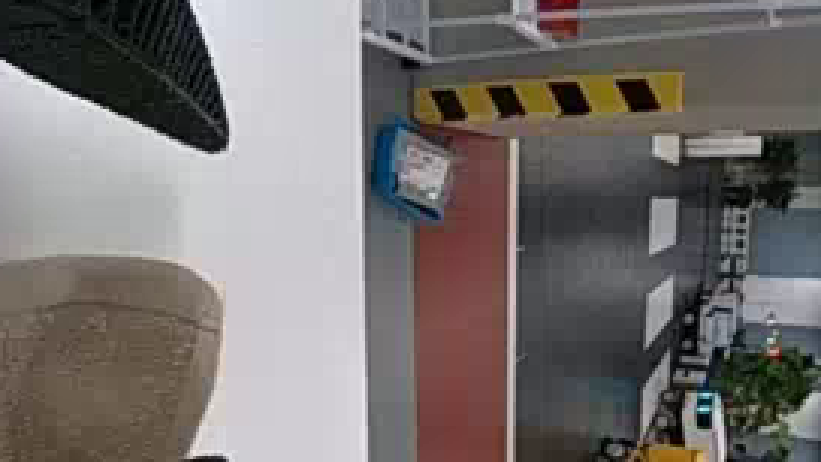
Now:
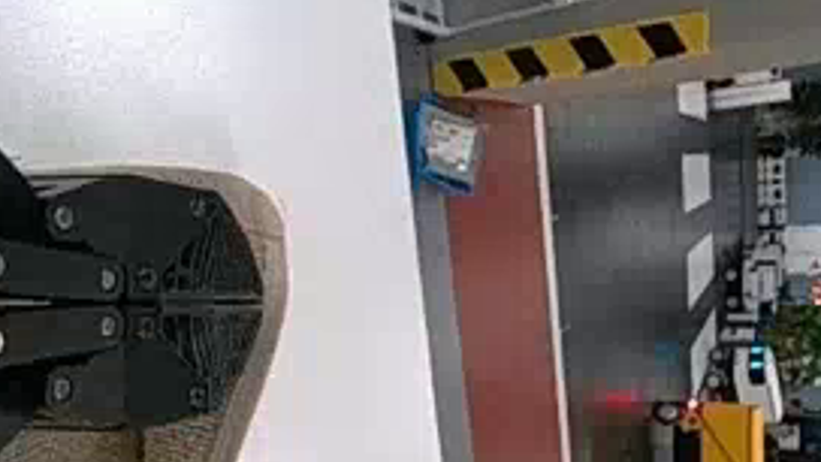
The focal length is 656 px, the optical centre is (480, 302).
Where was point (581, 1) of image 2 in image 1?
[565, 48]
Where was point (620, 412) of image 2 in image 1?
[566, 443]
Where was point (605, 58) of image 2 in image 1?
[581, 105]
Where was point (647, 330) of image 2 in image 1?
[604, 367]
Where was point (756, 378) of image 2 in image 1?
[703, 422]
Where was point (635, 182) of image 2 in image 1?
[603, 221]
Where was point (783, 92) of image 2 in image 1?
[753, 146]
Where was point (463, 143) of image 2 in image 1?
[436, 172]
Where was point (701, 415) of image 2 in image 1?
[646, 455]
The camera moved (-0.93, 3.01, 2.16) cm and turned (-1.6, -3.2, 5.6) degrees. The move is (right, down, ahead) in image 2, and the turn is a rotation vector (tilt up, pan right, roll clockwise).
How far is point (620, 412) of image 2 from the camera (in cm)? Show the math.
Same point in image 1: (566, 443)
Lens distortion: small
Corrected for the turn = (566, 443) rotated by (1.6, 3.2, -5.6) degrees = (616, 414)
Disparity in x = 616 − 620 = -4 px, too small to triangulate
Depth ≈ 398.7 cm
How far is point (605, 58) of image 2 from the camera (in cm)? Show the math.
Same point in image 1: (581, 105)
Lens distortion: small
Corrected for the turn = (581, 105) rotated by (1.6, 3.2, -5.6) degrees = (599, 72)
Disparity in y = 72 − 58 = 14 px
Pixels from centre = 72 − 302 = -230 px
Depth = (focal length × move down − pixels from centre × move ahead) / disparity = (656 × 3.01 − (-230) × 2.16) / 14 = (1974.56 − (-496.8)) / 14 = 2471.36 / 14 = 176.5 cm
